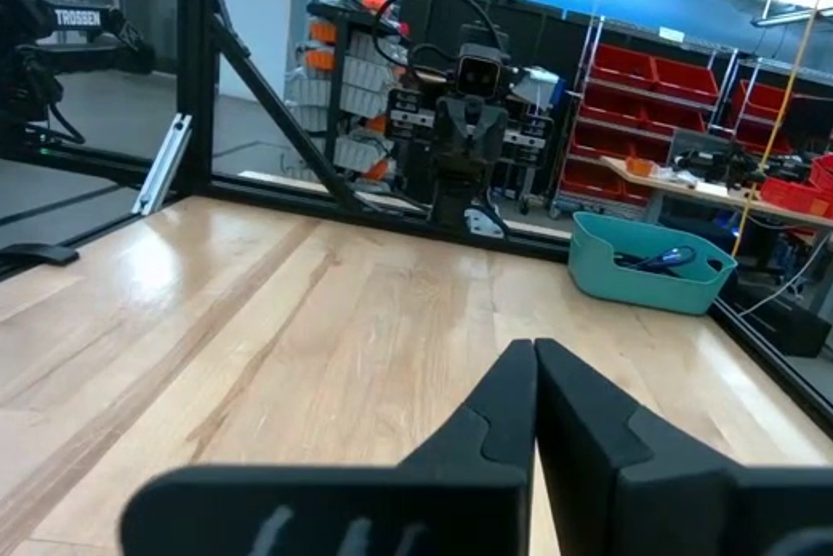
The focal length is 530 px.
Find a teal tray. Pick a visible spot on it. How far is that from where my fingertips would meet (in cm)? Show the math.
Where the fingertips would meet: pixel (531, 361), depth ≈ 10.9 cm
Teal tray: pixel (639, 282), depth ≈ 63.9 cm
Forward = object depth − fingertip depth = 63.9 − 10.9 = 53.0 cm
Right of the fingertips ≈ 18.3 cm
Down from the fingertips ≈ -0.5 cm
Distance = √(forward² + right² + down²) = √(53.0² + 18.3² + (-0.5)²) = 56.1 cm
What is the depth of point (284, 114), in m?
0.691
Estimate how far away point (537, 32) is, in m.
3.413
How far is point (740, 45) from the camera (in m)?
3.940
